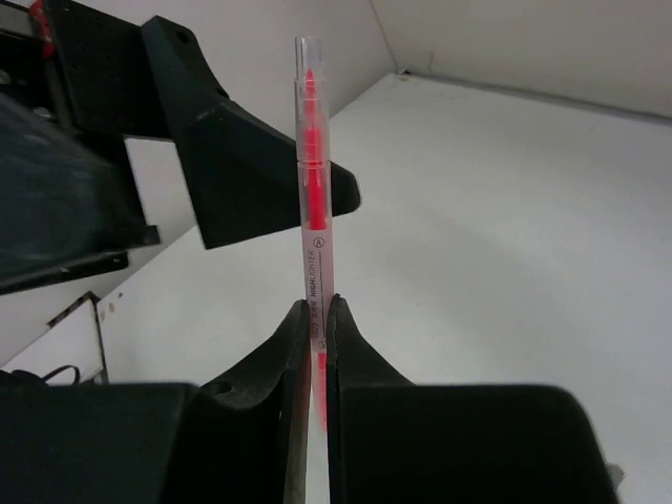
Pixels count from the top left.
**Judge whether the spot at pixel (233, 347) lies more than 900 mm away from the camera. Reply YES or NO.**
NO

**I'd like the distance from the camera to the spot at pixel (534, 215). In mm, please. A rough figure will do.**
The camera is separated from the spot at pixel (534, 215) by 445 mm.

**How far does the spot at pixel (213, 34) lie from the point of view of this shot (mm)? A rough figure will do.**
Along the camera's viewing axis, the spot at pixel (213, 34) is 667 mm out.

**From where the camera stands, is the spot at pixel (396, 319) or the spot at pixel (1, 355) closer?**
For the spot at pixel (396, 319) versus the spot at pixel (1, 355), closer to the camera is the spot at pixel (396, 319).

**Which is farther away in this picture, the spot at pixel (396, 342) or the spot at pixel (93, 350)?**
Comparing how far the spot at pixel (396, 342) and the spot at pixel (93, 350) are from the camera, the farther is the spot at pixel (93, 350).

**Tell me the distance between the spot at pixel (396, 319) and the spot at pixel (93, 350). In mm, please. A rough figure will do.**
The spot at pixel (396, 319) and the spot at pixel (93, 350) sit about 479 mm from each other.

